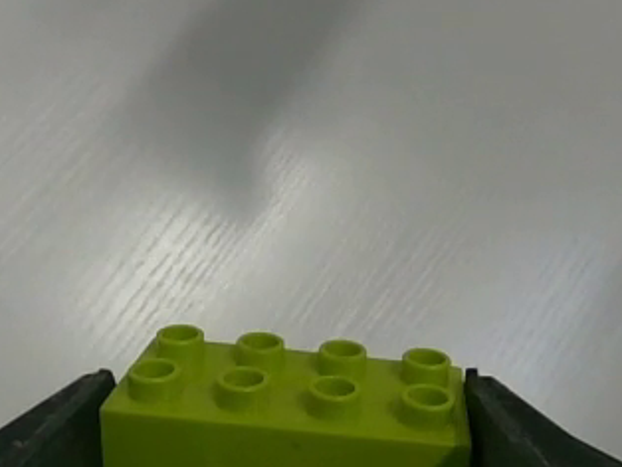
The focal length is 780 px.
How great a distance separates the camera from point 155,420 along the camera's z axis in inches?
5.12

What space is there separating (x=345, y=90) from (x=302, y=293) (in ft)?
0.31

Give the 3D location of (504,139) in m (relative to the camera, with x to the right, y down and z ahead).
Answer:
(0.091, -0.044, 0.368)

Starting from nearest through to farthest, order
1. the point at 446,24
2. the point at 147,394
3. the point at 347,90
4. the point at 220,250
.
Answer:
1. the point at 147,394
2. the point at 220,250
3. the point at 347,90
4. the point at 446,24

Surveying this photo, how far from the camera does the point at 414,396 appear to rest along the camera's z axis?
0.443 feet

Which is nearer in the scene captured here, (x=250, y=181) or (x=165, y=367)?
(x=165, y=367)

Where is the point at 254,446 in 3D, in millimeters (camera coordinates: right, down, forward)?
(-10, 36, 129)

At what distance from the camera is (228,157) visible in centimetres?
32.9

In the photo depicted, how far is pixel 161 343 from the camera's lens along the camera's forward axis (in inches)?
5.80

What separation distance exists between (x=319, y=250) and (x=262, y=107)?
0.07 meters

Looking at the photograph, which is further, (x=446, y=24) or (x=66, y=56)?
(x=446, y=24)

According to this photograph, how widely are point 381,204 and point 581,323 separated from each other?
0.11 meters

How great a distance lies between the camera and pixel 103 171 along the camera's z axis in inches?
12.36

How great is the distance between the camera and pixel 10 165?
1.000ft

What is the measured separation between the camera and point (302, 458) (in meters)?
0.13

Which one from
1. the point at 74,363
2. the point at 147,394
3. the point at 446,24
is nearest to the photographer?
the point at 147,394

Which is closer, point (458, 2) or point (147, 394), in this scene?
point (147, 394)

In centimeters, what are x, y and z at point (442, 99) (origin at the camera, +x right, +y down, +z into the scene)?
(6.1, -6.1, 36.4)

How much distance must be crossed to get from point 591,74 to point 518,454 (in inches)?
12.99

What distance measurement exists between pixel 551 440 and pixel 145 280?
22.6cm

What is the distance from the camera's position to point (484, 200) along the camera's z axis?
35.7 centimetres

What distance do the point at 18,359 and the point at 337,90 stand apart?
0.575 ft

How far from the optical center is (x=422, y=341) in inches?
13.07
